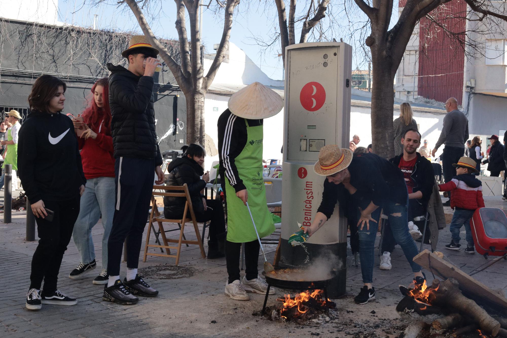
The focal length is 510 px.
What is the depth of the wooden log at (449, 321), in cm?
371.5
